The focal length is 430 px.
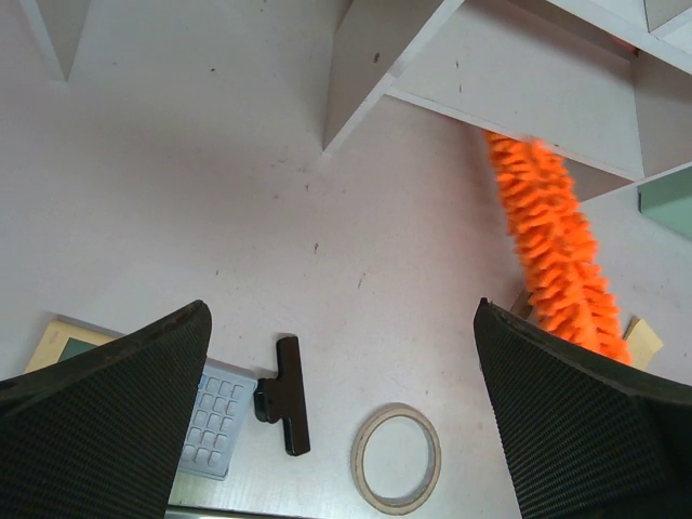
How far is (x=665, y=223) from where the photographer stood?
2.087 feet

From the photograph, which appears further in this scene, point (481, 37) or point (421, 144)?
point (421, 144)

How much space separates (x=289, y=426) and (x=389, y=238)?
0.690 ft

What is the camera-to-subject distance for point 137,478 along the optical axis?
98 mm

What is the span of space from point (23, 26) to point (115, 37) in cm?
6.8

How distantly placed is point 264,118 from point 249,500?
347mm

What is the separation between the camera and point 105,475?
84 millimetres

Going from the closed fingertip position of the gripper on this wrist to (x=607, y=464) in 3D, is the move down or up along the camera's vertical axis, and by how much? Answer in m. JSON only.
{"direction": "down", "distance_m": 0.018}

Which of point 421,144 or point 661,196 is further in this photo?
point 661,196

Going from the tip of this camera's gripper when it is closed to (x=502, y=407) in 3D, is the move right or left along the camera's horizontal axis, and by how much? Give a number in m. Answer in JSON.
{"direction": "right", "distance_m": 0.047}

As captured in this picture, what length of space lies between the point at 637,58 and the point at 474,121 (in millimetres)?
268

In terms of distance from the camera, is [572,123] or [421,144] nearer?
[572,123]

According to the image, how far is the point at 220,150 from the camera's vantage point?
1.309ft

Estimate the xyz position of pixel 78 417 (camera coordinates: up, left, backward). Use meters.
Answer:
(-0.029, 0.049, -0.076)

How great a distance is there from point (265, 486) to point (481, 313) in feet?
0.966

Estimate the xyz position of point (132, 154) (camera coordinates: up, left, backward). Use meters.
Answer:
(0.092, 0.186, -0.368)

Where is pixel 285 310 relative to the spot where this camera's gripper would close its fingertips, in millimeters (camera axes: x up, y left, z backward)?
(-30, 54, -242)

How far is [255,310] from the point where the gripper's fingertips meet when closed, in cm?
24.6

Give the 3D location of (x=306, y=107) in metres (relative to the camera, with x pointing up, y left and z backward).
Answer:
(0.159, 0.042, -0.446)

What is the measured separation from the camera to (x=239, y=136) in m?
0.410

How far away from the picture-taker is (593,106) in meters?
0.437

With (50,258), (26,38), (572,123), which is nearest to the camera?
(50,258)

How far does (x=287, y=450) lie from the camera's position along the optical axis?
362mm

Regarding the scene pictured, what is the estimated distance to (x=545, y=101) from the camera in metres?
0.408

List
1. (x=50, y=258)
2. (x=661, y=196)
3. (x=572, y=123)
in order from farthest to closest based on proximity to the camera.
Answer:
1. (x=661, y=196)
2. (x=572, y=123)
3. (x=50, y=258)

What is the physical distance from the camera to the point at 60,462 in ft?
0.234

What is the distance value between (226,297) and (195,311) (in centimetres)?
24.7
